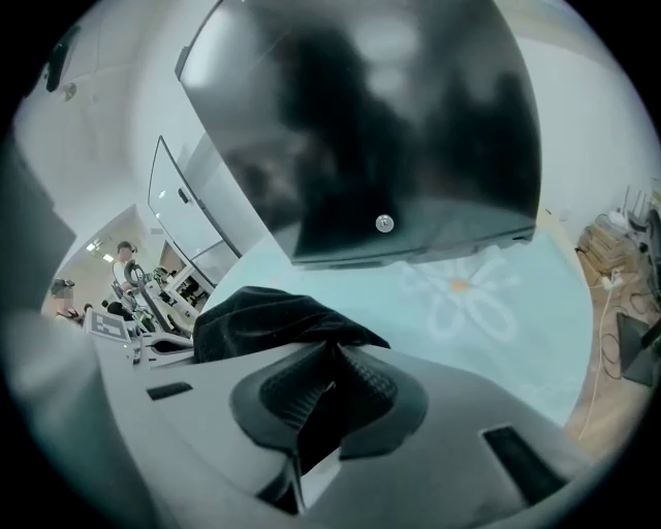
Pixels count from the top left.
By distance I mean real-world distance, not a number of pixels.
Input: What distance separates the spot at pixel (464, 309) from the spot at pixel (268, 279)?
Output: about 0.407 meters
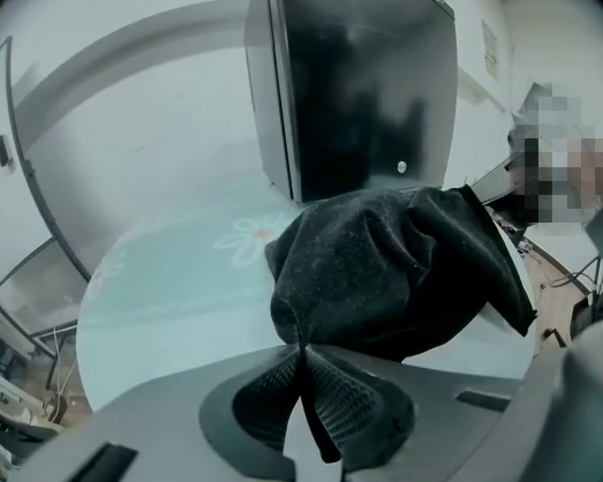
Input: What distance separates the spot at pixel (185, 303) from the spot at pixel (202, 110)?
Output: about 0.810 meters
